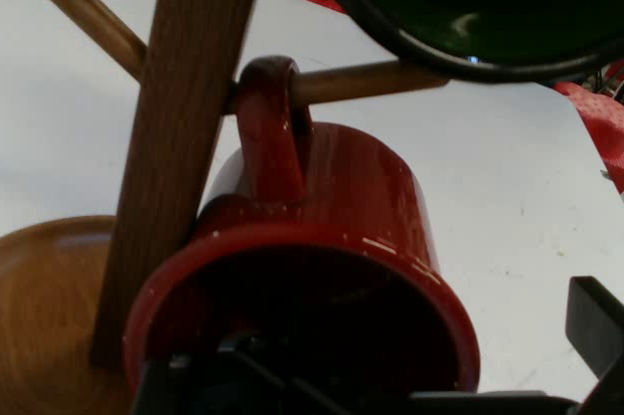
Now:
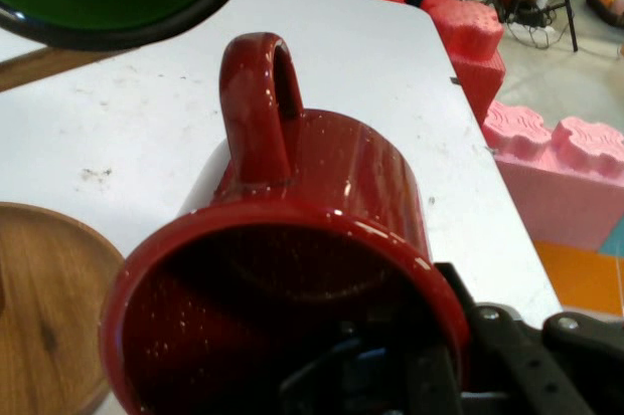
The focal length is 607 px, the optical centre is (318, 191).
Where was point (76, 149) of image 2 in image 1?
hidden
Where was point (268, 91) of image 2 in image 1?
moved
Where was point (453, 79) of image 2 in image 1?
[603, 173]
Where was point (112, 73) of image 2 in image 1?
hidden
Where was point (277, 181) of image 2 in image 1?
moved
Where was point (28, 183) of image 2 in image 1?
hidden
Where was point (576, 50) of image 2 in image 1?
out of view
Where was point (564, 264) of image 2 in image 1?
out of view
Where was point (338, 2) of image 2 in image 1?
hidden
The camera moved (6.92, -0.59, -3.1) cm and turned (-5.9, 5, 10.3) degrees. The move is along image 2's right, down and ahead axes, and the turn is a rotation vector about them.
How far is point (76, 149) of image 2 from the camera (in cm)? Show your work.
In image 1: hidden, so can't triangulate
Estimated depth ~ 41.7 cm
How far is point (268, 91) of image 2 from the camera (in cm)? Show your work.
In image 1: it moved, so can't triangulate
Estimated depth ~ 13.1 cm
